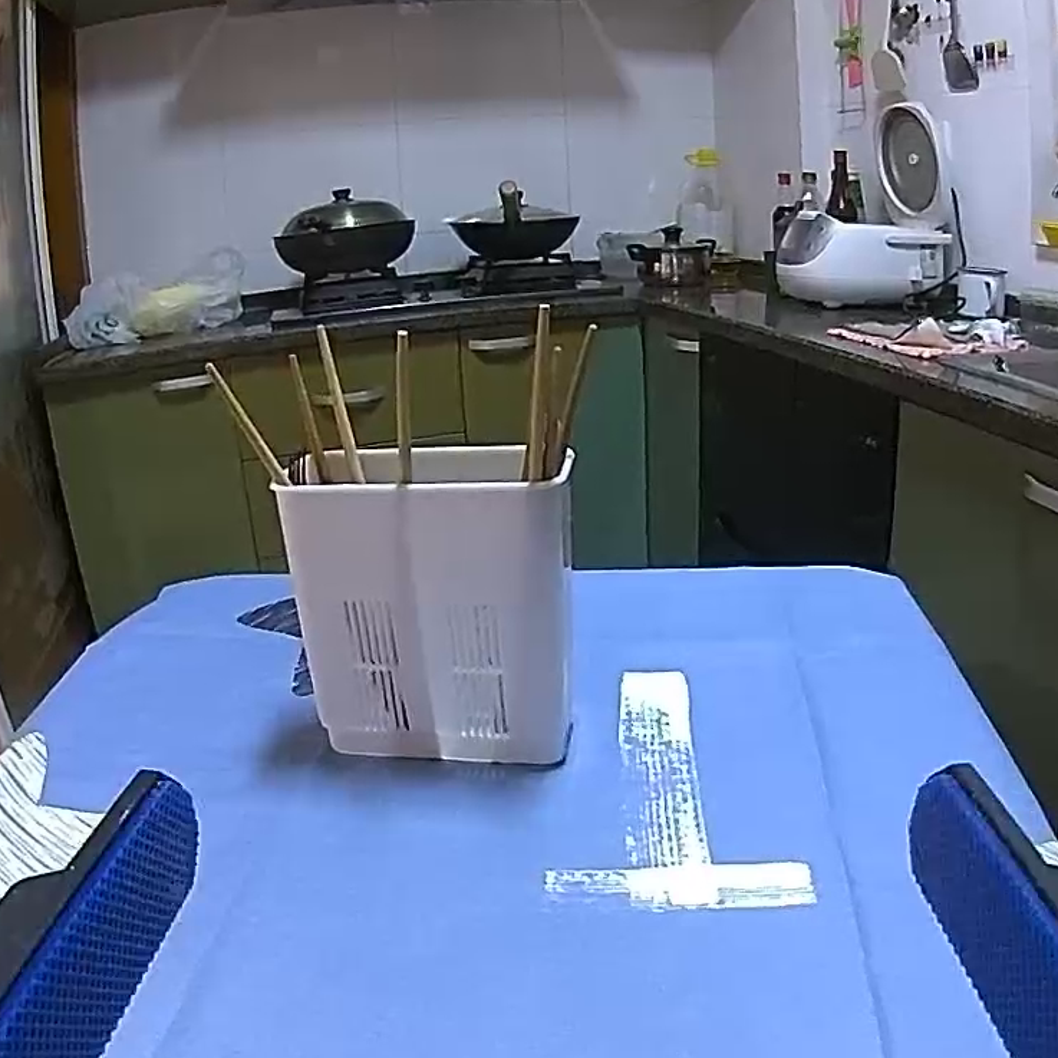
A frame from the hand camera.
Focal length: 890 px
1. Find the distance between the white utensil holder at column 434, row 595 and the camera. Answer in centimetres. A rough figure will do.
Somewhere near 42 cm.
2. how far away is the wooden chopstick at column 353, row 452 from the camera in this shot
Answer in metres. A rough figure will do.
I'd estimate 0.46 m.
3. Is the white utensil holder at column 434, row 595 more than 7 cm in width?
Yep.
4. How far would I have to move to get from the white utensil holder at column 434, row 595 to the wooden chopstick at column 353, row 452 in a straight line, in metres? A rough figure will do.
The distance is about 0.10 m.
